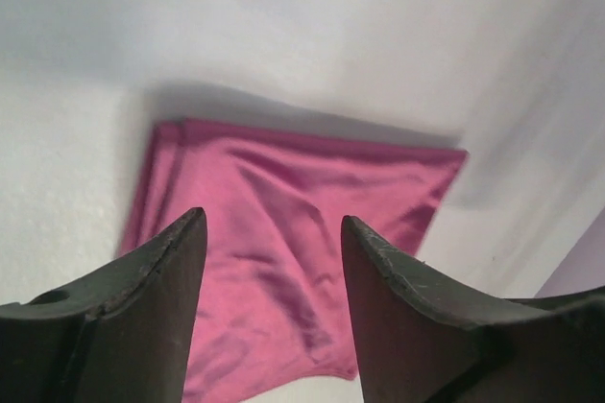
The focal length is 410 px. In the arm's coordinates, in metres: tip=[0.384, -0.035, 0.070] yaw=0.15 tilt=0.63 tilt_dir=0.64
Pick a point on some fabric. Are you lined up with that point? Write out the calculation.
Fabric: at (276, 182)
Spot straight below the gripper: (205, 154)
Error right in the image ~ 0.040 m
Error up in the image ~ -0.032 m
Image right, in the arm's axes = (cos(yaw), sin(yaw)) = (cos(0.15), sin(0.15)) = (0.989, 0.149)
Image up, in the arm's axes = (-sin(yaw), cos(yaw)) = (-0.149, 0.989)
Move = error right * image right + error up * image up = 0.040 * (0.989, 0.149) + (-0.032) * (-0.149, 0.989) = (0.044, -0.026) m
New position = tip + move = (0.384, -0.035) + (0.044, -0.026) = (0.428, -0.061) m
Distance to move = sqrt(0.044**2 + (-0.026)**2) = 0.051 m
Lined up (within 0.02 m)? 0.051 >= 0.02, so no
